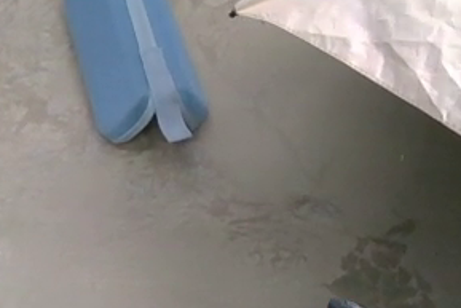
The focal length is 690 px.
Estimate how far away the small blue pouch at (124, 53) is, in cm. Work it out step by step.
Actual size ≈ 9.7 cm
Edges: (80, 68), (180, 35)
Size in the image = √((180 - 80)² + (68 - 35)²) = 105 px
Distance from the camera = focal length × actual size / size in the image = 690 × 9.7 / 105 = 63.7 cm
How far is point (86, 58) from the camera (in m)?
0.642
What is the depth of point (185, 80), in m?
0.600
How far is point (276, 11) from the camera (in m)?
0.341
